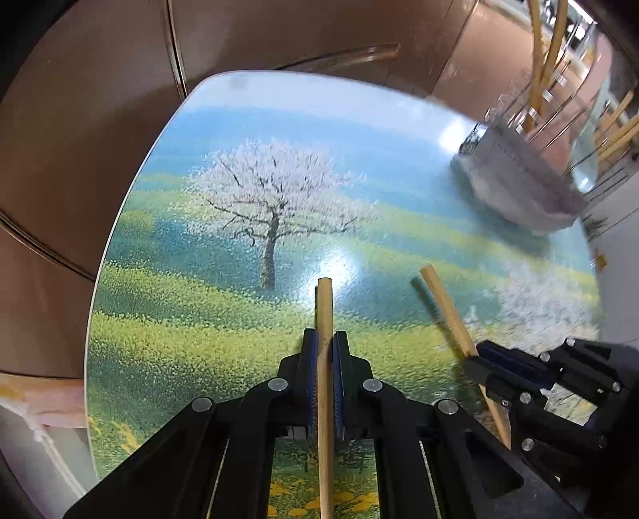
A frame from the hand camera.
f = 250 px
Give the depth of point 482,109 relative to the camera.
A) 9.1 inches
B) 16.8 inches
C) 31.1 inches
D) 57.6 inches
C)
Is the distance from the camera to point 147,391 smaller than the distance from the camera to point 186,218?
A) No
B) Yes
B)
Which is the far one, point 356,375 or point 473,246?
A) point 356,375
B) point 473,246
B)
